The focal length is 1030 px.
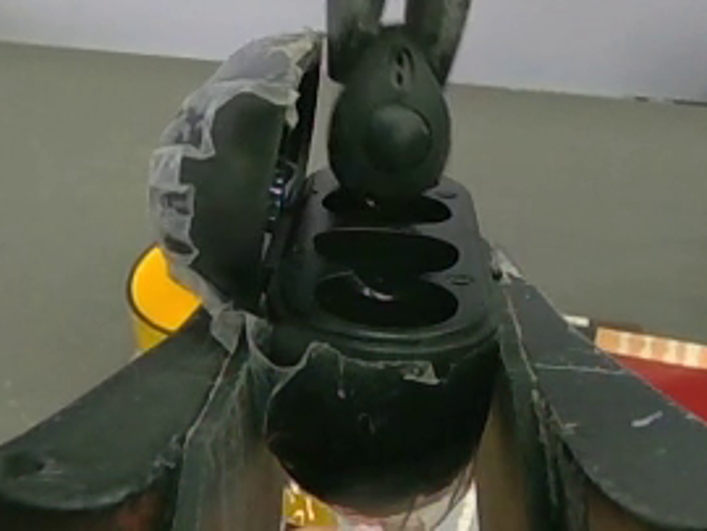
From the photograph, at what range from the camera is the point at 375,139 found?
0.128 metres

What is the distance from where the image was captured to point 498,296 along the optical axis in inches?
4.77

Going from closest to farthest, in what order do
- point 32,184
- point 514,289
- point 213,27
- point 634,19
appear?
point 514,289 < point 32,184 < point 634,19 < point 213,27

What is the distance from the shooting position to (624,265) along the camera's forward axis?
614 millimetres

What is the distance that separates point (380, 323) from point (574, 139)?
653 mm

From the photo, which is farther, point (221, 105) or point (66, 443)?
point (221, 105)

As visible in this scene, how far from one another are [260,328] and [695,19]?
75.3 centimetres

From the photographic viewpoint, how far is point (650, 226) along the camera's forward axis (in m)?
0.643

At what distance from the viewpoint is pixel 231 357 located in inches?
4.06

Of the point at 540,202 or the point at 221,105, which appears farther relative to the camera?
the point at 540,202

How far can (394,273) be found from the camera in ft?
0.389

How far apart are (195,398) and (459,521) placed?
0.404m

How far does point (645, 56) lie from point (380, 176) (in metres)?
0.737

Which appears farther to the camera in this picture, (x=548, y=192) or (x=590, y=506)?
(x=548, y=192)

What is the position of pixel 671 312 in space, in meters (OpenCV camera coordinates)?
(0.178, 0.026, 0.577)

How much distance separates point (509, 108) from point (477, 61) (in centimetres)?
10.2

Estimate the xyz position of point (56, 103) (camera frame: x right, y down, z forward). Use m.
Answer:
(-0.241, -0.132, 0.824)

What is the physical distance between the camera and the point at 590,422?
8.6 centimetres

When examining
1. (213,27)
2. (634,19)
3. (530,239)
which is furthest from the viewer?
(213,27)

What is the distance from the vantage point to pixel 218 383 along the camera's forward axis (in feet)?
0.314

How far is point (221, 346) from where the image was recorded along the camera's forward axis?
105 millimetres

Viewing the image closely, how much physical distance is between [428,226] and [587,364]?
0.033 metres

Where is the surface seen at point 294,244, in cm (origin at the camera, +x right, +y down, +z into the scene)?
(-0.7, -0.3, 12.0)
